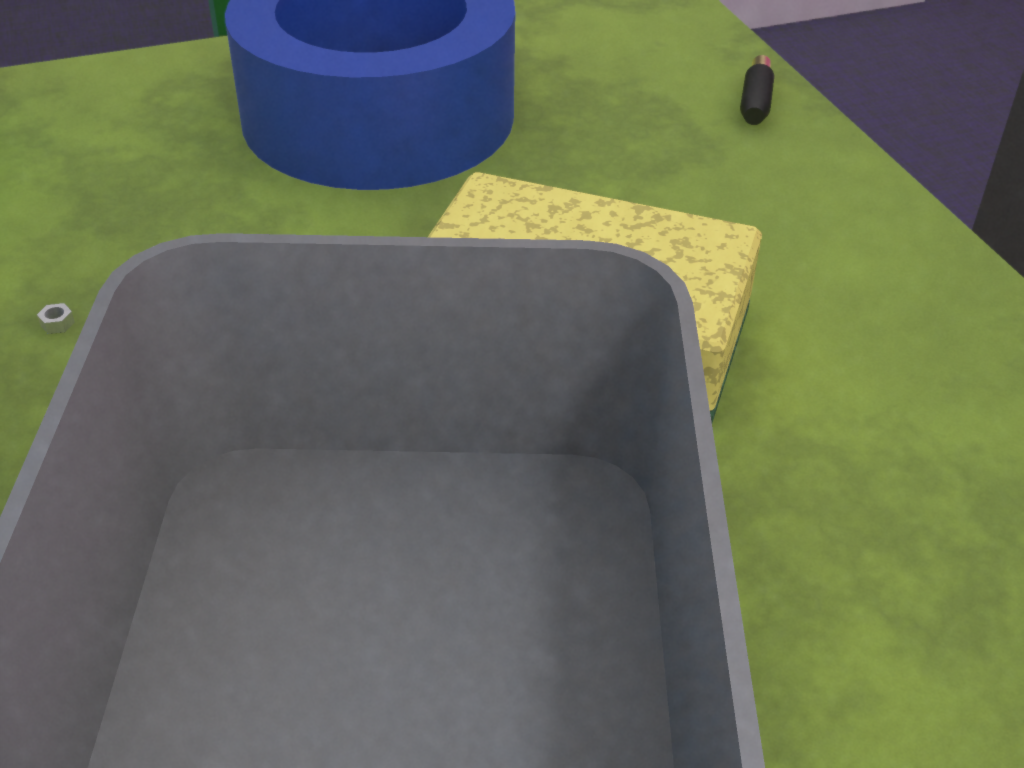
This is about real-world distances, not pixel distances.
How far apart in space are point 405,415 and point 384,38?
9.53 inches

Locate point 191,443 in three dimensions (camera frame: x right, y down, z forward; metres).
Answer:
(-0.092, 0.017, 0.349)

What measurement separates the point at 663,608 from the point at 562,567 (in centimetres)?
3.2

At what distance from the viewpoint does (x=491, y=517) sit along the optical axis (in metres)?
0.34

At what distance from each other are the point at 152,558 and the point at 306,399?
61 mm

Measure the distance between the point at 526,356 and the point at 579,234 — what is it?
2.84 inches

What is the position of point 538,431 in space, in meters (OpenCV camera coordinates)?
(0.008, 0.014, 0.355)

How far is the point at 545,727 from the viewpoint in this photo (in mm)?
292

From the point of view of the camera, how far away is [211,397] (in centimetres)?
34.4

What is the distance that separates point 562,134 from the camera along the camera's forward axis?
0.50 metres

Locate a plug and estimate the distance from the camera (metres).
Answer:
[757, 91], 0.507 metres

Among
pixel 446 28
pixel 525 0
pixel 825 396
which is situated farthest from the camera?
pixel 525 0

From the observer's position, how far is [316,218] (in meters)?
0.46

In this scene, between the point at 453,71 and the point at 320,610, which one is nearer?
the point at 320,610

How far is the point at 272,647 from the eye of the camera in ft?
1.01

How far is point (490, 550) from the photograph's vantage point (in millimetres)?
333

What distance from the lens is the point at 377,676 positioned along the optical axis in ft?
0.99

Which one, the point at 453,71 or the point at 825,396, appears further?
the point at 453,71
